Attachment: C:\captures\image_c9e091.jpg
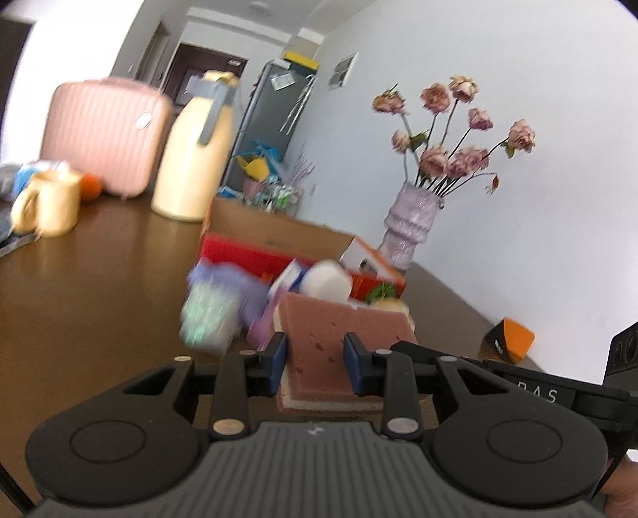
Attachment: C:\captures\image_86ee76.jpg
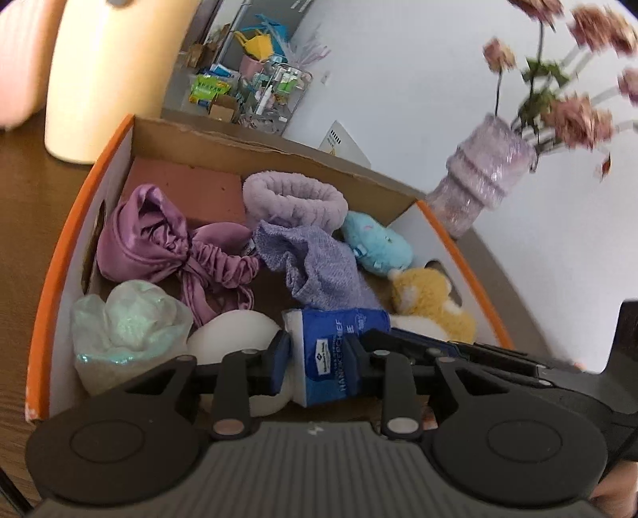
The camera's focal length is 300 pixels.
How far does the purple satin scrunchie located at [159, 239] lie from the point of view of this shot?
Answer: 15.4 cm
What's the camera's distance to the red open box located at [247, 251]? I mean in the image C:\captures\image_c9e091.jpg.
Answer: 37.0 cm
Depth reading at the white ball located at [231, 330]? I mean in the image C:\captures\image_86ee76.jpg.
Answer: 13.8 cm
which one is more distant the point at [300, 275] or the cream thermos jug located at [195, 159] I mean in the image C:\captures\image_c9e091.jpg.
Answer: The cream thermos jug located at [195, 159]
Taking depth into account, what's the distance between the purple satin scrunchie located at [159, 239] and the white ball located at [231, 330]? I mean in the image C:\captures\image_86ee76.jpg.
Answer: 7.0 cm
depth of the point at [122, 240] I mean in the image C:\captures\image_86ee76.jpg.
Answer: 13.5 cm
